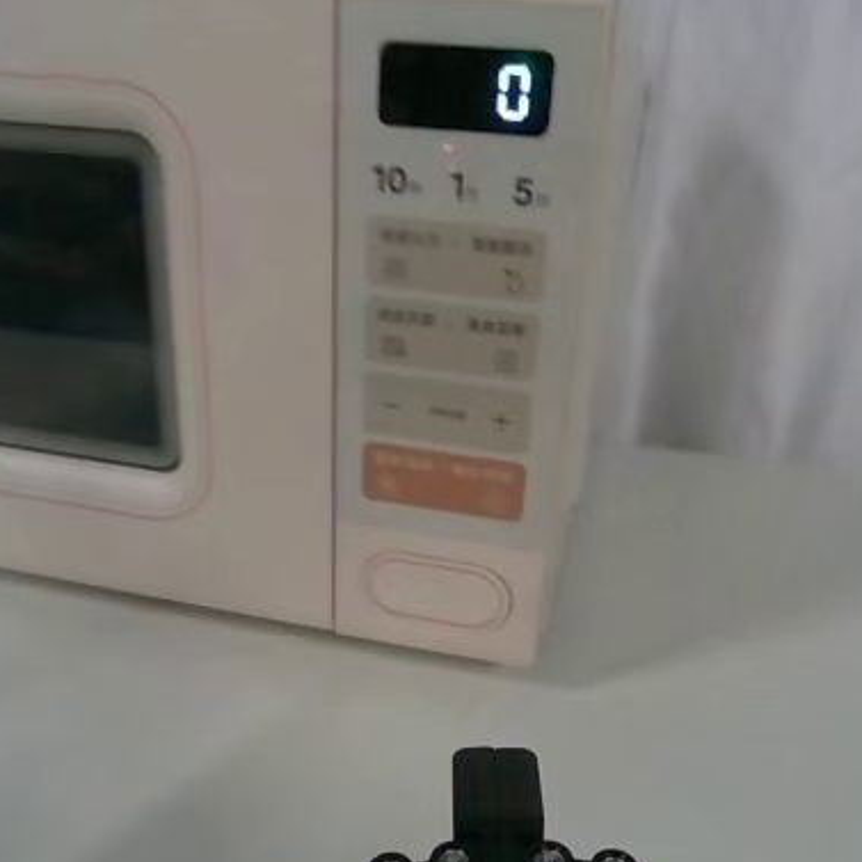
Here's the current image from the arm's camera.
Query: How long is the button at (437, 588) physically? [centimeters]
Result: 5.5 cm
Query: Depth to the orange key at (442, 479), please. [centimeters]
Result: 31.9 cm
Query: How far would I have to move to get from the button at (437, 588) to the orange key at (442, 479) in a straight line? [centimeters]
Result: 4.6 cm
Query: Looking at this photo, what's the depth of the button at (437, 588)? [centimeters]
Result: 34.0 cm
